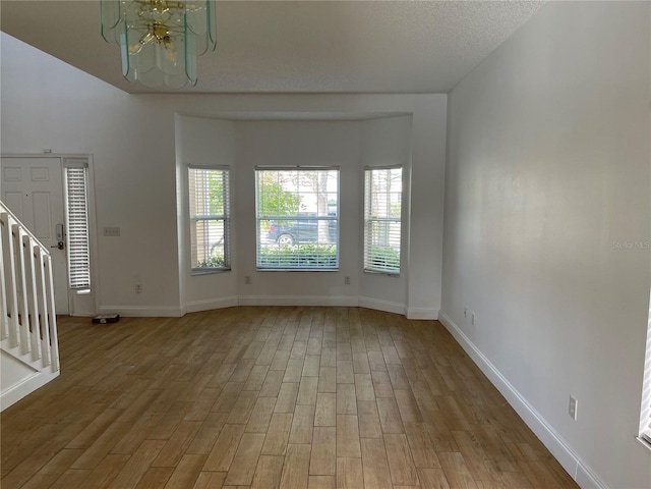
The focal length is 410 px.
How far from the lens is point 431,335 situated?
4582 mm

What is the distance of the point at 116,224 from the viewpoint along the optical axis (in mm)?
5168

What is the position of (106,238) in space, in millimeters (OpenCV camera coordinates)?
(-2785, -71, 5188)

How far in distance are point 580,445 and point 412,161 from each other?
353 cm

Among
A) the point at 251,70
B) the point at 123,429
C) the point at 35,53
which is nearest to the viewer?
the point at 123,429

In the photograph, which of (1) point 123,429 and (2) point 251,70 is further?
(2) point 251,70

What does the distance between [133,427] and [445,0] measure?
3410 mm

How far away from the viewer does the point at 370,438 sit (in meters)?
2.60

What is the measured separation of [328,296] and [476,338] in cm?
245

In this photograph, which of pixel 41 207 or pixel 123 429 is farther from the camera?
pixel 41 207

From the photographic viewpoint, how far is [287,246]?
5.83 meters

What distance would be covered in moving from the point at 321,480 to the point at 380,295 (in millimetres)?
3532

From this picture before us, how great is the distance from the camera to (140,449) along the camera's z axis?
2.47 m

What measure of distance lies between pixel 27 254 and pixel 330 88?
3412 mm

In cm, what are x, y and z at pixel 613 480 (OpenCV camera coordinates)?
(134, 109, 190)

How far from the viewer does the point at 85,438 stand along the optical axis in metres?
2.59

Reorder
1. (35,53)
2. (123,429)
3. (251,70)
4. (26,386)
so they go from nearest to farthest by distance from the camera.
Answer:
(123,429) → (26,386) → (251,70) → (35,53)

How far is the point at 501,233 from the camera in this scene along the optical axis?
3248 millimetres

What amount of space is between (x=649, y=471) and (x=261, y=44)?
3.58 meters

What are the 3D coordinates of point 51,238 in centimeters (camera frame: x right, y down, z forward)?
(-349, -7, 520)

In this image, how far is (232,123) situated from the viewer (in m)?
5.59

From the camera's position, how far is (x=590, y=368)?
6.85 ft
